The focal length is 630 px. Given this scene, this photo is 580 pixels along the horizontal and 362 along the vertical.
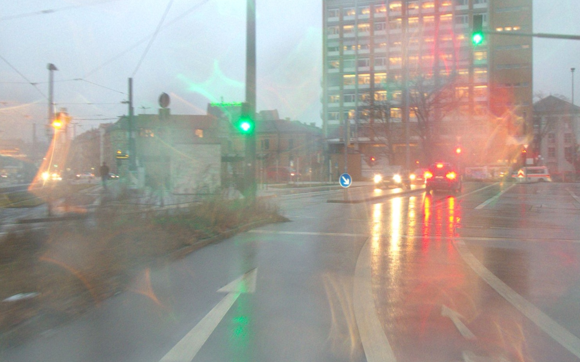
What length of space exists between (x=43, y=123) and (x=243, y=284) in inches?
555

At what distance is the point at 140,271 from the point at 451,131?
61.6 meters

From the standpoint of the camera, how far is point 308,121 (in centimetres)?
2837

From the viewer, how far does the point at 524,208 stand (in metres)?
67.2

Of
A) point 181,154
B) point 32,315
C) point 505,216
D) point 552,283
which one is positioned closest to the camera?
point 32,315

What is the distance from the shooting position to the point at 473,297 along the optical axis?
7958mm

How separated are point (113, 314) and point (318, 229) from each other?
2183 centimetres

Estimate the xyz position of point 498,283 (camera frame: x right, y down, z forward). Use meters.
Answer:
(2.92, 1.37, 8.98)

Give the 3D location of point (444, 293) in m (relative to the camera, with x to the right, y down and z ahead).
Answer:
(1.96, 1.36, 8.12)

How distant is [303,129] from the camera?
28515 mm

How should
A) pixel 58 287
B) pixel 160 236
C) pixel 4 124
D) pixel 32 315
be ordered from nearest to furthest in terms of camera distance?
pixel 32 315 → pixel 58 287 → pixel 160 236 → pixel 4 124

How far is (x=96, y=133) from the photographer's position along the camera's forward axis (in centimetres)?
2367

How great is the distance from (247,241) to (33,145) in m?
9.92

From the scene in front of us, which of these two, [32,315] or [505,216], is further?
[505,216]

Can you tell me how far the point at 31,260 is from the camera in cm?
793

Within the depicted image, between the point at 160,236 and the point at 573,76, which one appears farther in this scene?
the point at 573,76

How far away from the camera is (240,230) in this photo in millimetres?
14751

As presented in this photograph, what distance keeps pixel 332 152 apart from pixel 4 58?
1386cm

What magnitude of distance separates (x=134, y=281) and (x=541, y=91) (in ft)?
178

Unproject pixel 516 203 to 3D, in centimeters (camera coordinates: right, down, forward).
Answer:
(2284, 215, 6461)

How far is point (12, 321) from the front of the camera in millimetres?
5553

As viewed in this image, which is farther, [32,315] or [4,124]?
[4,124]

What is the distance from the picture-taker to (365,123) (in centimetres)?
2828
